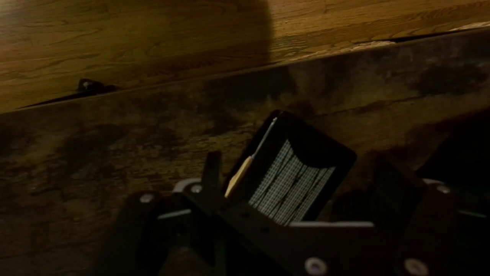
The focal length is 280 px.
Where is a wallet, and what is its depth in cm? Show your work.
Position in the image: (294, 180)
Endpoints: (246, 148), (329, 197)
Size in the image = sqrt((329 - 246)**2 + (197 - 148)**2) = 96 px
Real size ~ 8.9 cm
Distance = focal length * real size / size in the image = 280 * 8.9 / 96 = 26.0 cm
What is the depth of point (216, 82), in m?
0.240
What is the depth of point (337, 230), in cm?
9.4
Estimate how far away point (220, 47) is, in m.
0.961
